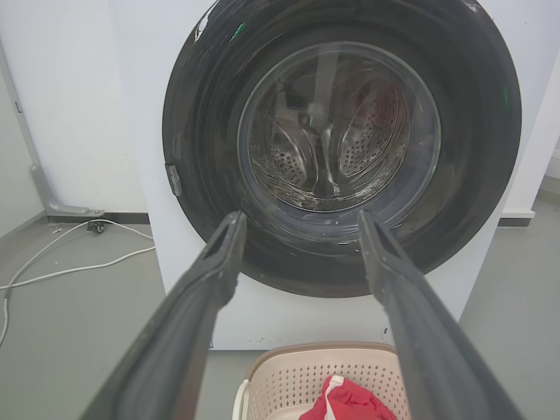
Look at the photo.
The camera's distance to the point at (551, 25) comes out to 12.8 in.
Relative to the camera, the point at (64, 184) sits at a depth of 44.5 in.
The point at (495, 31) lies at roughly 11.5 in from the camera.
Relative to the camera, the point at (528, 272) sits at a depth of 34.2 in.
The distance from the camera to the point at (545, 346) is 25.0 in.
